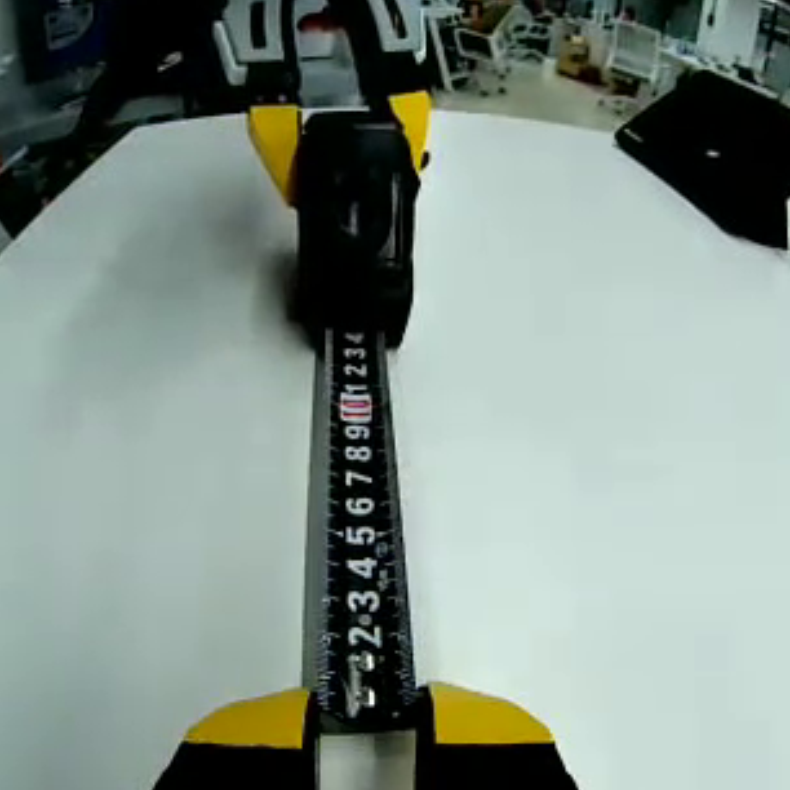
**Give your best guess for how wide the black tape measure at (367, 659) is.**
Approx. 23 mm.

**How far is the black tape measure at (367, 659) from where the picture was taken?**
Approx. 123 mm.

